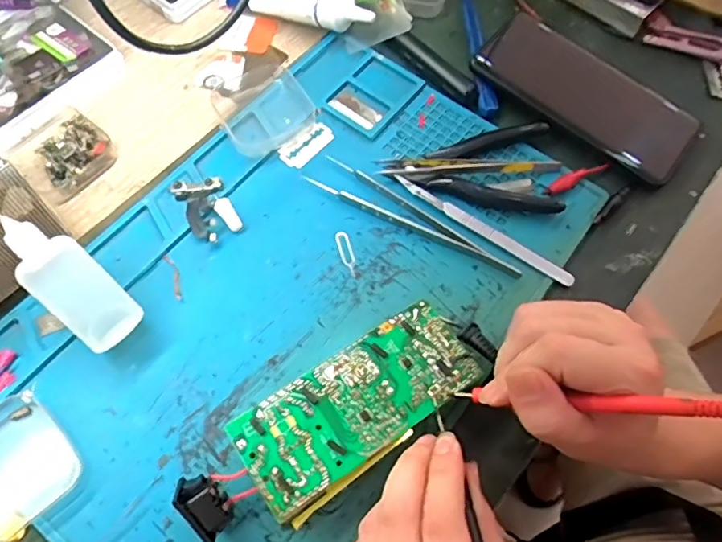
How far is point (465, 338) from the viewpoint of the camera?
12.60 inches

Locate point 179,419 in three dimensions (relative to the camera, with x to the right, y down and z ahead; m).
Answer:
(-0.103, 0.085, 0.314)

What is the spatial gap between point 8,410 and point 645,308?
603mm

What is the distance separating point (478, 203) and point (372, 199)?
73 millimetres

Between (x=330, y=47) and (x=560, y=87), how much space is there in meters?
0.204

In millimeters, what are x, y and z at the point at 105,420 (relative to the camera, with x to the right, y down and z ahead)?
(-145, 85, 312)

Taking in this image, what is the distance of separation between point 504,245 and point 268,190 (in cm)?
16.4

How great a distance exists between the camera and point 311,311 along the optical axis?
1.132 ft

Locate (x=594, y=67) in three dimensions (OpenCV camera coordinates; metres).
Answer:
(0.181, -0.158, 0.426)

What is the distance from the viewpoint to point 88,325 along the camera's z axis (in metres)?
0.310

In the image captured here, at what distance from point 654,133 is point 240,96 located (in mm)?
332

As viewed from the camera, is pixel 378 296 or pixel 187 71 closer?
pixel 378 296

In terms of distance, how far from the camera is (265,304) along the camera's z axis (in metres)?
0.345

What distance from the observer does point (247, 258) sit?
0.360 meters

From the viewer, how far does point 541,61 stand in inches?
18.51

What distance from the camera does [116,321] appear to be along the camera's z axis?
1.041 ft

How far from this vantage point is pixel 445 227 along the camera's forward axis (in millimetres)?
363

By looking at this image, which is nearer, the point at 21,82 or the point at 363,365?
the point at 363,365

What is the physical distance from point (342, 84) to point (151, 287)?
207mm

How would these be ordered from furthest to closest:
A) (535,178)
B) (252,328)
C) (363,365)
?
(535,178)
(252,328)
(363,365)

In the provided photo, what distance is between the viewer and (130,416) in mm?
313

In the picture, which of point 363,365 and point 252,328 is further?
point 252,328

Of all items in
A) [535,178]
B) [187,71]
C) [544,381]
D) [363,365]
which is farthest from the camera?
[187,71]
